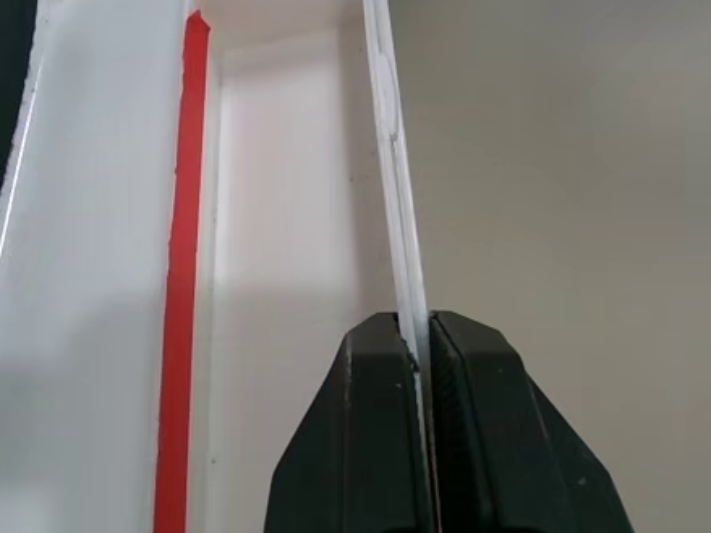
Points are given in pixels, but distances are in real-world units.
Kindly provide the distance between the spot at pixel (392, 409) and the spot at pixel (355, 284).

Somewhere around 5.1 cm.

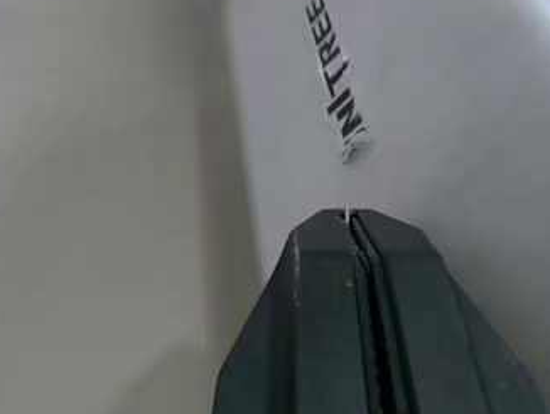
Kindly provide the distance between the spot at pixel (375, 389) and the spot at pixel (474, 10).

Somewhere around 6.2 cm.

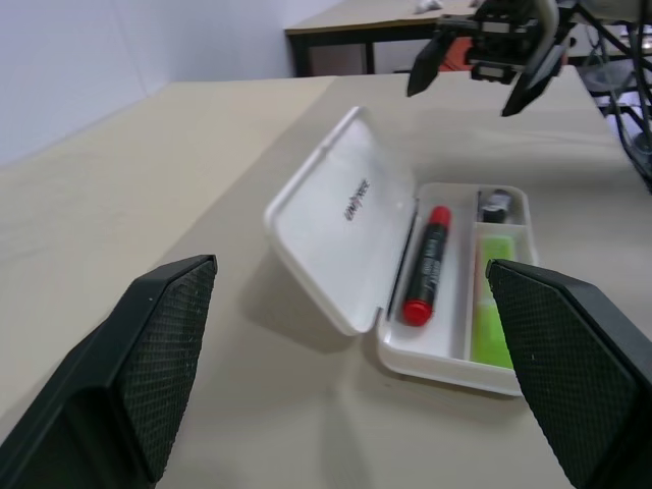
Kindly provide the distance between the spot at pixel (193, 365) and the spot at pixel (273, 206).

Somewhere around 11.5 cm.

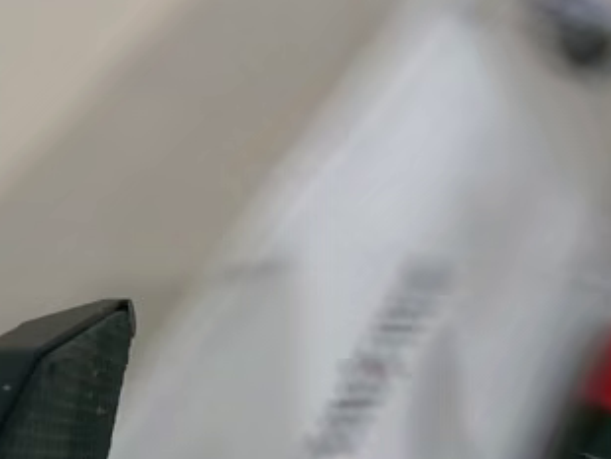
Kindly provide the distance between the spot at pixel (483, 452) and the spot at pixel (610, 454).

Somewhere around 3.0 cm.

